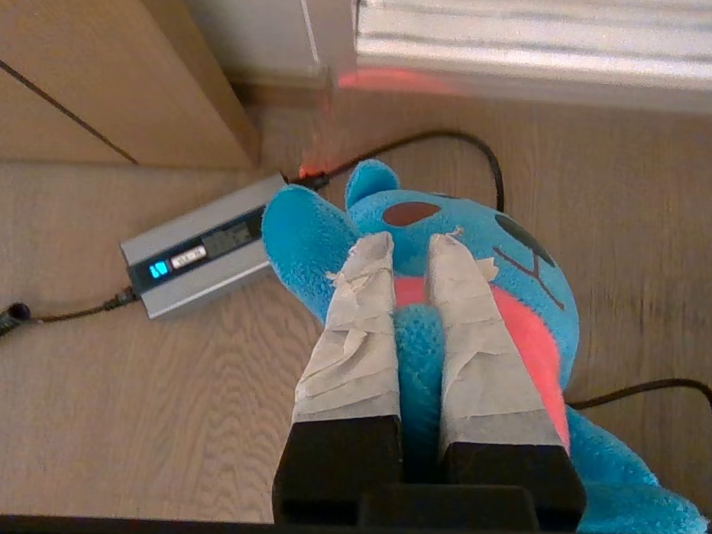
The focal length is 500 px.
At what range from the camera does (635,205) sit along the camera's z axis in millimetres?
635

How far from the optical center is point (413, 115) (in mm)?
660

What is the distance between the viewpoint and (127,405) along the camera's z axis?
624 millimetres

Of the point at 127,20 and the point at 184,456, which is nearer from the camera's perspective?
the point at 127,20

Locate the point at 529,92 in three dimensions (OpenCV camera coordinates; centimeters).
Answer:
(22.5, -22.6, 64.2)

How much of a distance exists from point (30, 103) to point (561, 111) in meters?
0.617

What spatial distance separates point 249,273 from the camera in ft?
1.941

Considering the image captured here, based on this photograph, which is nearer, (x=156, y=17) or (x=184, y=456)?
(x=156, y=17)

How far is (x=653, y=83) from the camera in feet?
1.980

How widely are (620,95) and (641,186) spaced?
11.9cm

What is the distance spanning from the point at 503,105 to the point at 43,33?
0.520 m

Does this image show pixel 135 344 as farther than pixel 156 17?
Yes

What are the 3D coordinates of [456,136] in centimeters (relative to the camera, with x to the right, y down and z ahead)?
(13.2, -17.2, 65.3)

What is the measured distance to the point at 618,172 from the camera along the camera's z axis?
641 millimetres

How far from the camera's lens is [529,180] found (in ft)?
2.110

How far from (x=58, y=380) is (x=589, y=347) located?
676mm

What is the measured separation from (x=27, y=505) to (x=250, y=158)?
1.709 feet

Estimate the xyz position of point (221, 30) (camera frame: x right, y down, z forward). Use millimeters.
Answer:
(-146, -258, 541)

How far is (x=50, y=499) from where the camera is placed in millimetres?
614

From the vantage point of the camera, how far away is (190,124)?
516 millimetres

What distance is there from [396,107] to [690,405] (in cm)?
52.7
